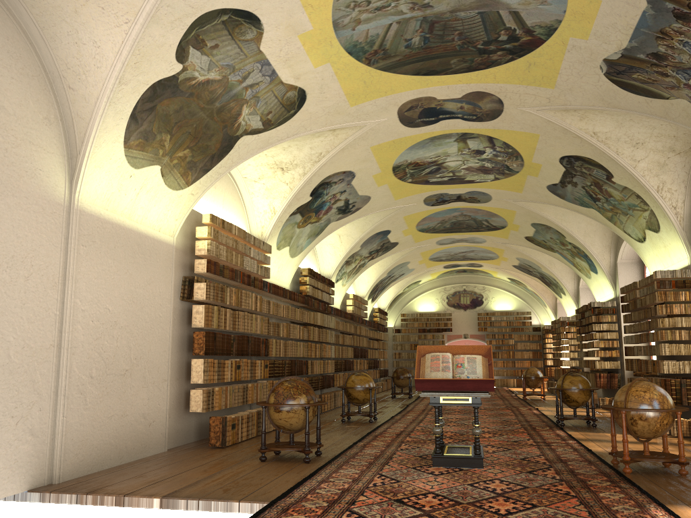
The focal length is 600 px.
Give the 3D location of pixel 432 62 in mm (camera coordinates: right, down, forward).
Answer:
(1696, -4081, 11701)

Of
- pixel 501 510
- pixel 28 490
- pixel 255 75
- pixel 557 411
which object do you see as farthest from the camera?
pixel 557 411

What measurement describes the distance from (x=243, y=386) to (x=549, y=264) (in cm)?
1990

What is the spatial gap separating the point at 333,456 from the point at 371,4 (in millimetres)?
7794

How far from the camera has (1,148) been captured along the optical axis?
25.5 feet

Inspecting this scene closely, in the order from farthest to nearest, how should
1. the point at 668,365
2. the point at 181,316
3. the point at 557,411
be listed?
the point at 557,411
the point at 668,365
the point at 181,316

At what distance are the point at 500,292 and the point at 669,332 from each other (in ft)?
85.6

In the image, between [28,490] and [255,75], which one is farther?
[255,75]

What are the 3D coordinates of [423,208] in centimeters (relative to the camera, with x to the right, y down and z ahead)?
(294, -235, 2258)

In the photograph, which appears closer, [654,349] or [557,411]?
[654,349]

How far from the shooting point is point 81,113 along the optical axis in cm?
888

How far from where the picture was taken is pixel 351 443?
41.1 ft

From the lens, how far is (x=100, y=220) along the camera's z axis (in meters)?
9.67

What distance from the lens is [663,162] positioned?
13928 millimetres

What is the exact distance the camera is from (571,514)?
6651 millimetres

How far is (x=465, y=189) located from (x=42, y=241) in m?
14.8

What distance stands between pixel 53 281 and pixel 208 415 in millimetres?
5936

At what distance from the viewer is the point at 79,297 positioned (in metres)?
9.10

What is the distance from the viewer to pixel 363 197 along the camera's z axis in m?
19.2

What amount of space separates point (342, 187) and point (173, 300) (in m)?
7.15

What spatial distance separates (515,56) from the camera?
11.3 meters

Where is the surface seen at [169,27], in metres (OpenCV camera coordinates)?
(-2.51, -3.46, 8.52)

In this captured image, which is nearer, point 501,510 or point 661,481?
point 501,510
